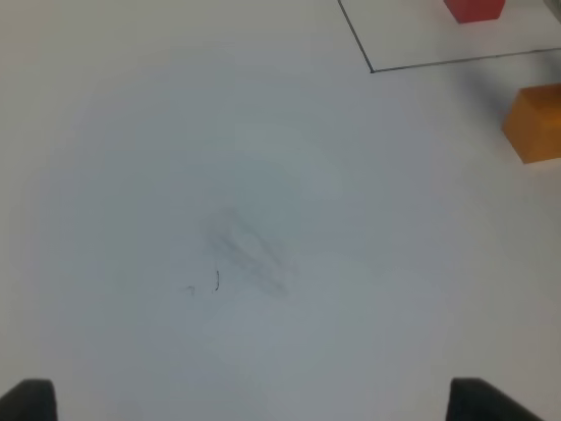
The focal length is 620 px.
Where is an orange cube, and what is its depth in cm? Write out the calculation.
Position in the image: (533, 124)
Edge pixels: (531, 88), (531, 162)
Size in the image = 162 - 88 = 74 px
Physical size ≈ 5.4 cm
Distance = focal length * physical size / size in the image = 620 * 5.4 / 74 = 45.2 cm
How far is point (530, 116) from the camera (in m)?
0.450
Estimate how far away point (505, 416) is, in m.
0.103
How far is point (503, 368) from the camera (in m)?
0.377
